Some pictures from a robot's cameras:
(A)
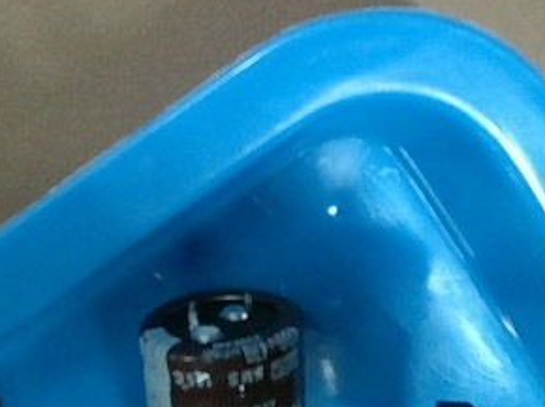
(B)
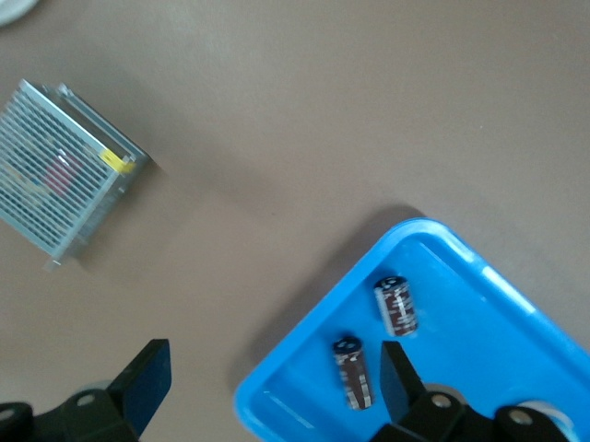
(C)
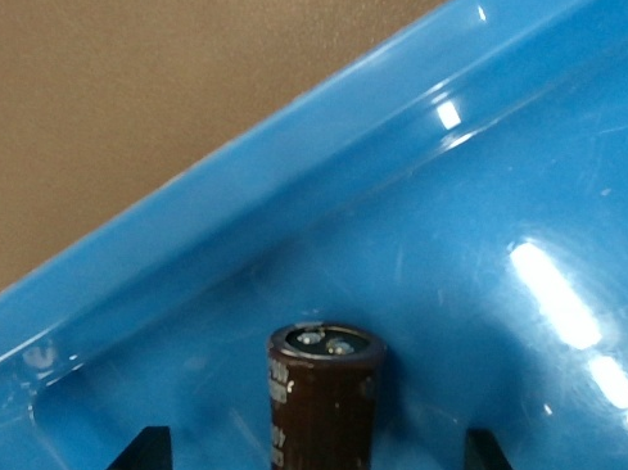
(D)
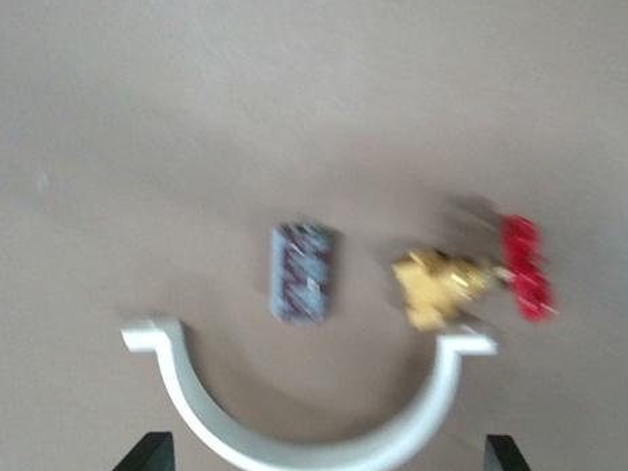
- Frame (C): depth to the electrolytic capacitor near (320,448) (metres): 0.113
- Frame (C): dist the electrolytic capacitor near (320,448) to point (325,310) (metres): 0.038
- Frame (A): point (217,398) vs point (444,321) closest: point (217,398)
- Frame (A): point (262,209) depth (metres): 0.147
